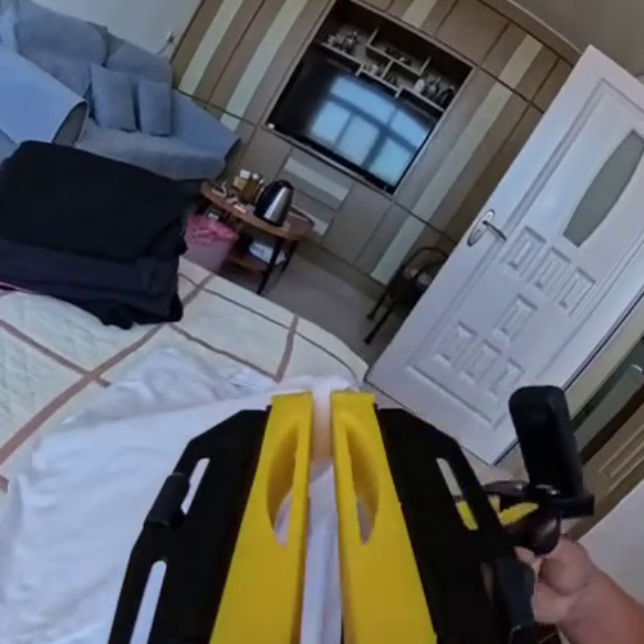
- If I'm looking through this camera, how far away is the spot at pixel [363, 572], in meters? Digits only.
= 0.067
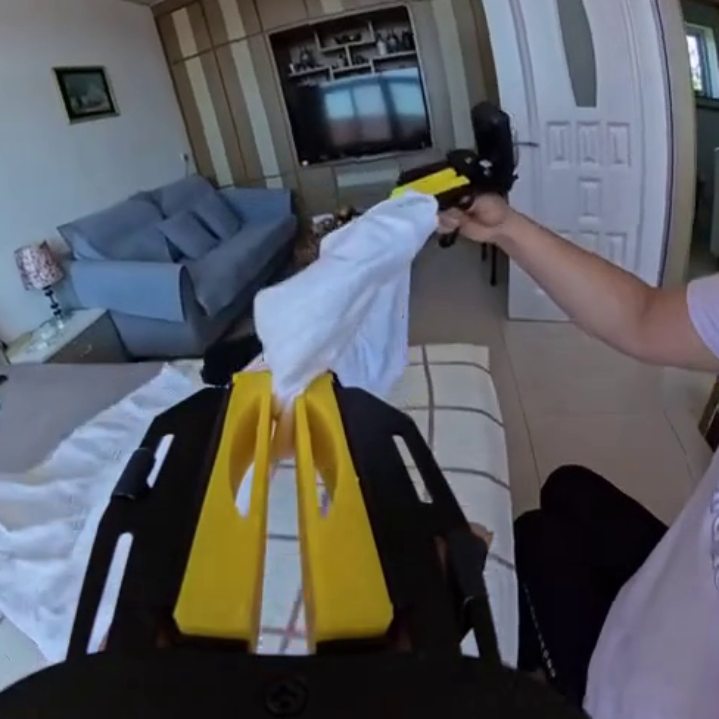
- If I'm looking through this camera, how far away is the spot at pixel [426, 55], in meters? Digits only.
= 3.099
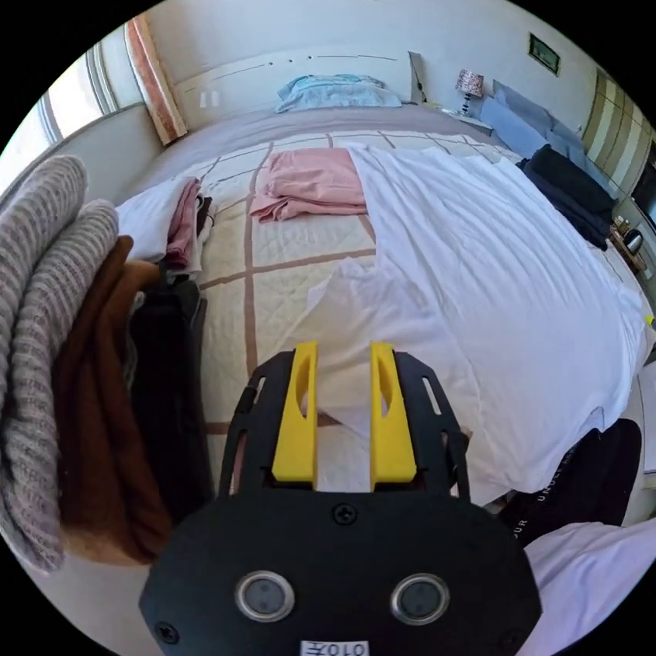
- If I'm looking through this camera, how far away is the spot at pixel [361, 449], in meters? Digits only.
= 0.181
